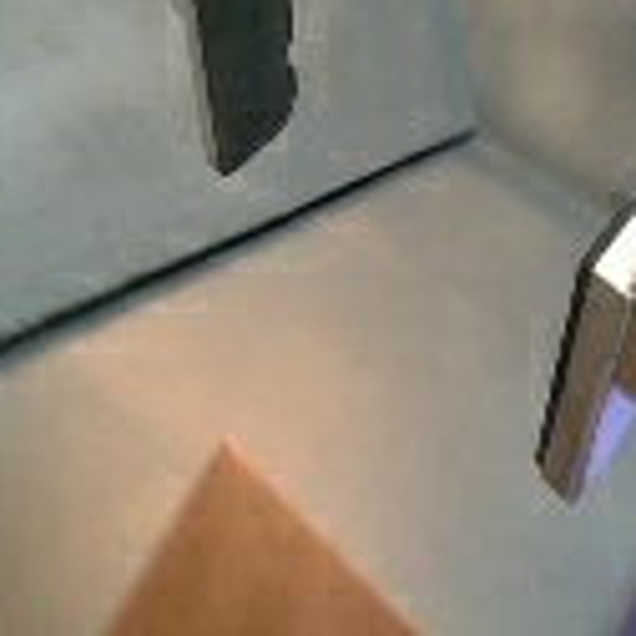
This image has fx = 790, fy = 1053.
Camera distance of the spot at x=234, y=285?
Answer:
around 39.5cm
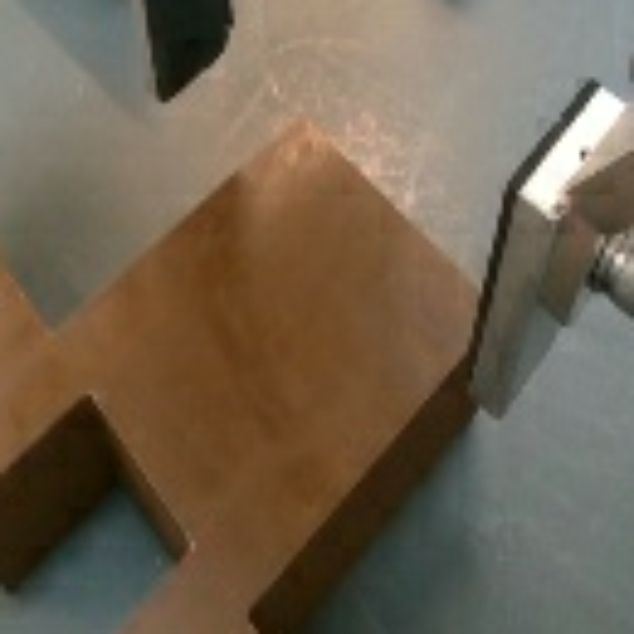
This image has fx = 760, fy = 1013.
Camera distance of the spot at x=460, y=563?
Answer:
around 16.5cm
